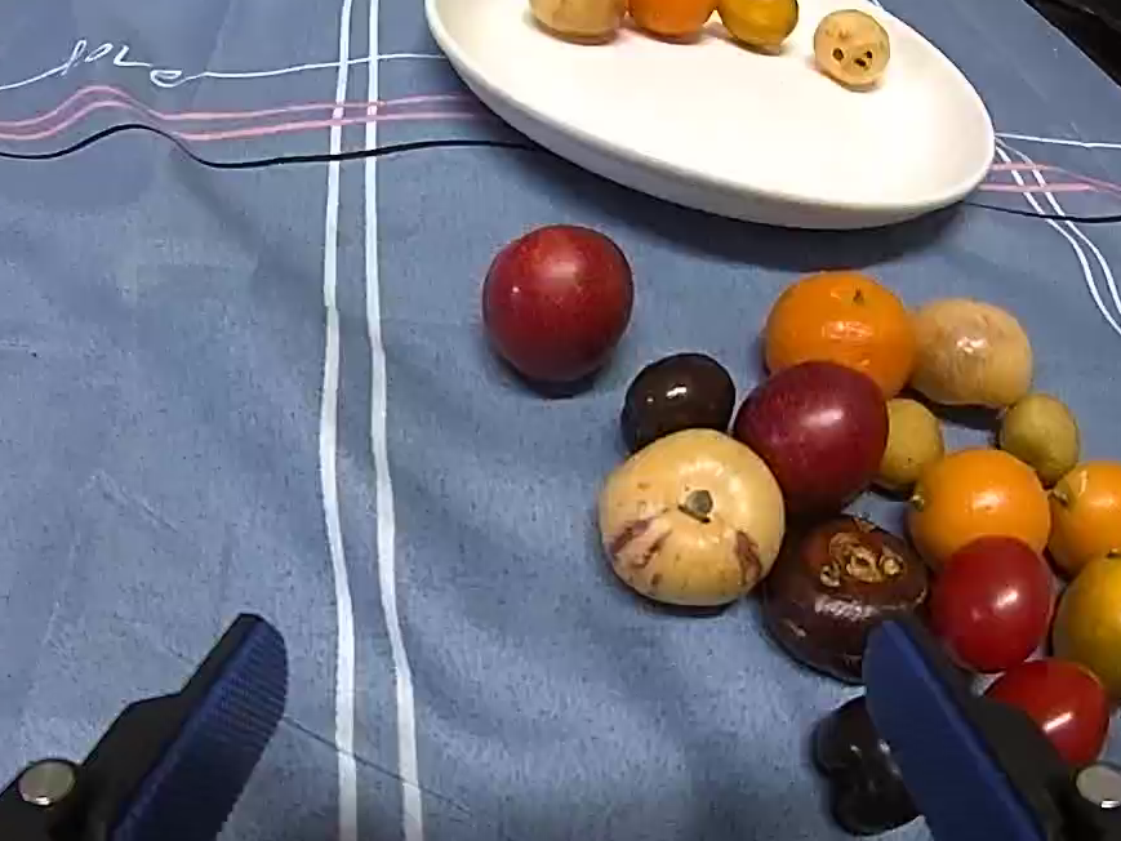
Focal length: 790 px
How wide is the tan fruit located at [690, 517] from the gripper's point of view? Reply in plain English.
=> To grasp the tan fruit located at [690, 517], the gripper must open about 4.1 centimetres.
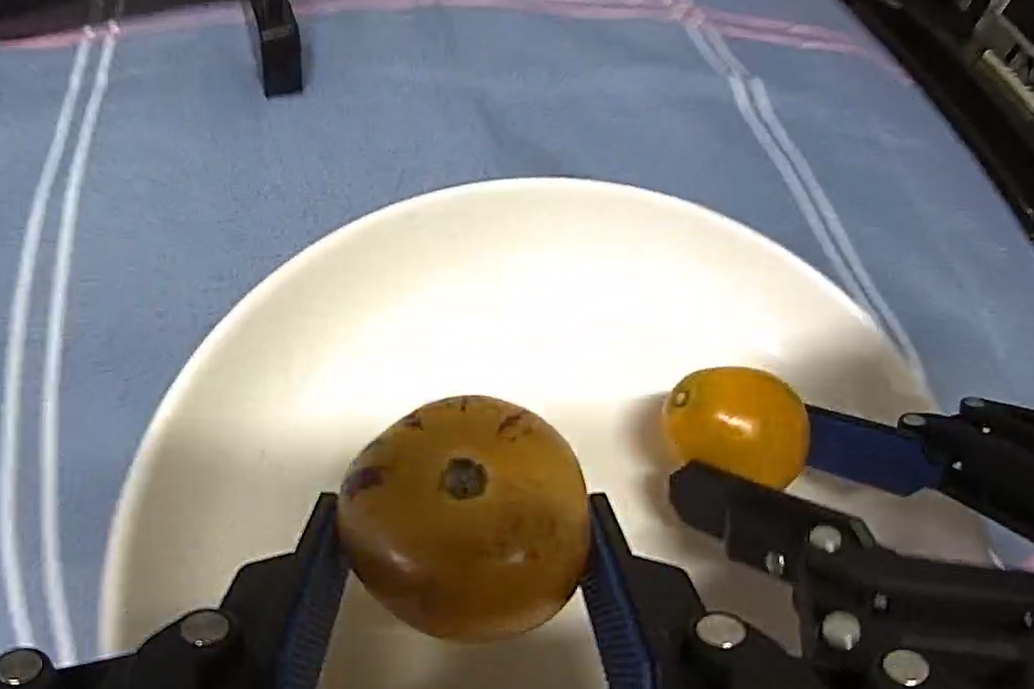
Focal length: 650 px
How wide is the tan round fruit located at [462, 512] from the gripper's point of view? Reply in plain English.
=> To grasp the tan round fruit located at [462, 512], the gripper must open about 4.4 centimetres.
